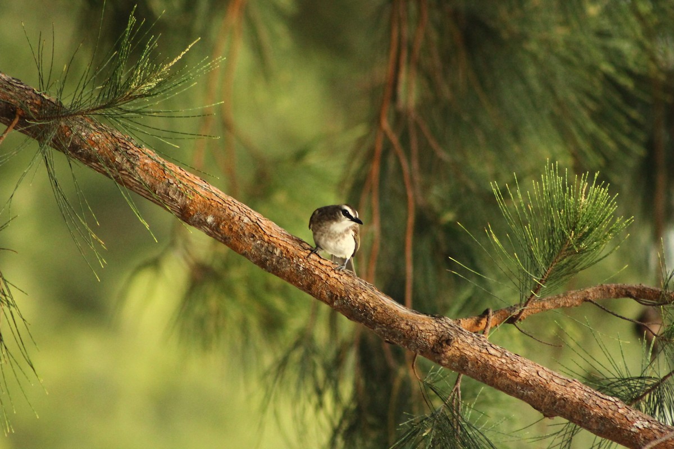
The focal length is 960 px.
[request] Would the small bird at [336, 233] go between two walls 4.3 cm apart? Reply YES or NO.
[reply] NO
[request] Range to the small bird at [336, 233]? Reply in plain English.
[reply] Looking through the camera, the small bird at [336, 233] is about 147 cm away.
